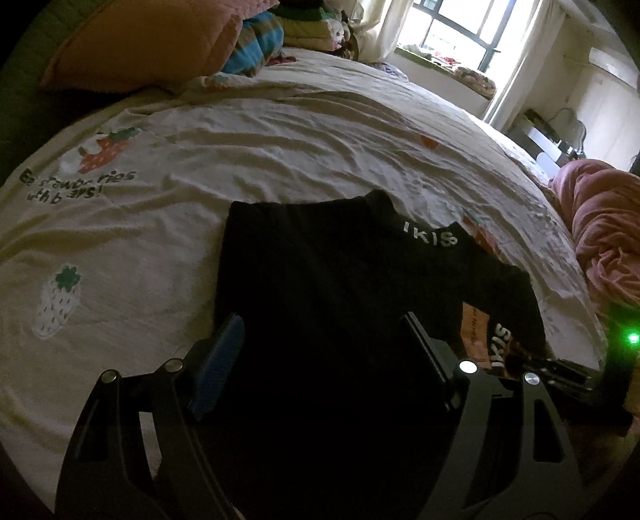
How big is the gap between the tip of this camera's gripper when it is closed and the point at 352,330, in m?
0.048

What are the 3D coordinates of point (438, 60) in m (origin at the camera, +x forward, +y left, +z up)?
(1.818, -1.288, 2.119)

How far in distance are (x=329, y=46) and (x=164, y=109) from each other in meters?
1.394

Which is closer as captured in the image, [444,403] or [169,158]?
[444,403]

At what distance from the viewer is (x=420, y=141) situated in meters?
0.448

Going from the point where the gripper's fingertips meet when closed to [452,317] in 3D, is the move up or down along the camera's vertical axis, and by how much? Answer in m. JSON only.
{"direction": "down", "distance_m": 0.023}

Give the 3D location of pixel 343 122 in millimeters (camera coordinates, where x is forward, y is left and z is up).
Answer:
(407, -43, 244)

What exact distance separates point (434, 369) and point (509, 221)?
17.60 inches

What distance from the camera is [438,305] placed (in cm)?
20.4

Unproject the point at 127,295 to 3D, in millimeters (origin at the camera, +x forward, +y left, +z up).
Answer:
(147, 150, -32)

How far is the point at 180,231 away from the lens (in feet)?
0.642

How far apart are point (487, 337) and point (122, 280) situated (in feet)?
1.091

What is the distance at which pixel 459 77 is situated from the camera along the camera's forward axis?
1.823 meters

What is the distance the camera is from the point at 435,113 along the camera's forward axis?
79.2 cm

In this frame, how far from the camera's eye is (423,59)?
1.787m

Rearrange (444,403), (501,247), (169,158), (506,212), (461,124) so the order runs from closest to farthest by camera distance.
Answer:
(444,403) → (169,158) → (501,247) → (506,212) → (461,124)

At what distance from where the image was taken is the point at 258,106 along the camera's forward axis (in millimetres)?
372

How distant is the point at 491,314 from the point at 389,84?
1.113 m

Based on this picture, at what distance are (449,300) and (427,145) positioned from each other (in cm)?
37.8

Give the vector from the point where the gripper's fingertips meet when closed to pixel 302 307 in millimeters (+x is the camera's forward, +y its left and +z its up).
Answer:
(41, 12, -2)

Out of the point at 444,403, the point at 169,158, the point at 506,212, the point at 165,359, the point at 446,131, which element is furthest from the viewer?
the point at 446,131

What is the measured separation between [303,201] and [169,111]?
309 millimetres

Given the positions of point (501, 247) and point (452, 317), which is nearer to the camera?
point (452, 317)

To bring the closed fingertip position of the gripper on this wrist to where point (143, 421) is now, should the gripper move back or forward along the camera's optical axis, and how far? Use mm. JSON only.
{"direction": "back", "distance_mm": 32}

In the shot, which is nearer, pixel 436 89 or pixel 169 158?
pixel 169 158

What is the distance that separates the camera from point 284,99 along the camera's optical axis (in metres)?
0.405

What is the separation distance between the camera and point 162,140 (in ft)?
0.863
